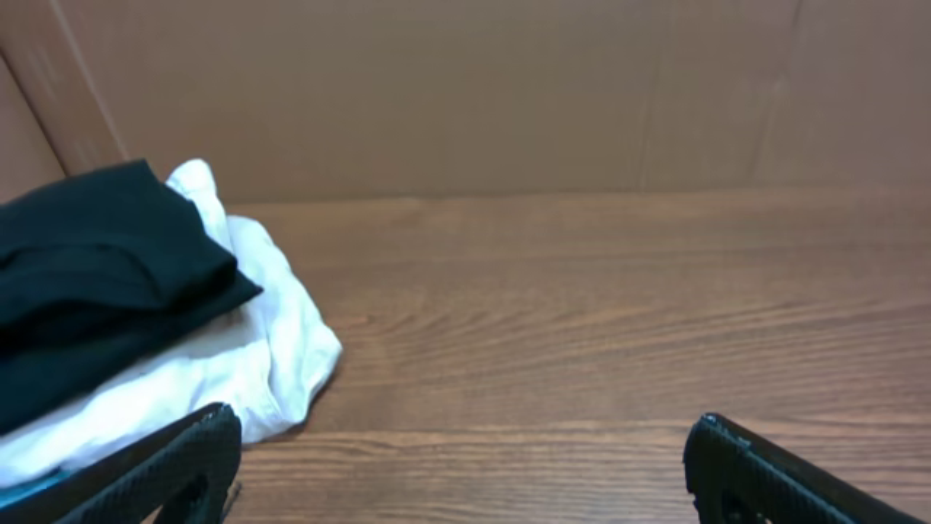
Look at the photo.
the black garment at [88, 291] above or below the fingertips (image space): Above
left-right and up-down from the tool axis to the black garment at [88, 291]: Left by 19.5 cm and down by 4.7 cm
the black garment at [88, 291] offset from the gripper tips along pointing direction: 13.8 cm
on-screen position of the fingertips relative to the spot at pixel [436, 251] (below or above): Below
